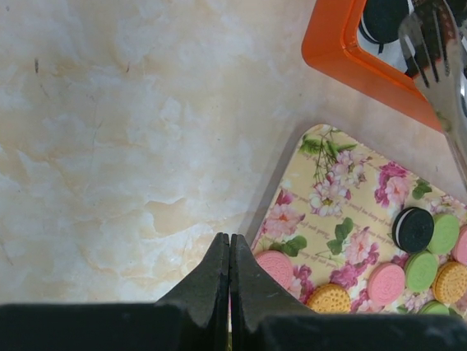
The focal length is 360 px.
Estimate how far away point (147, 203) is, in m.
0.266
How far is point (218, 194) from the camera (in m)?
0.285
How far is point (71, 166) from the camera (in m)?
0.242
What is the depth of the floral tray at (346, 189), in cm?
33.6
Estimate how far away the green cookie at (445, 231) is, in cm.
38.6
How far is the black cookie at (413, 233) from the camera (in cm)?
36.8
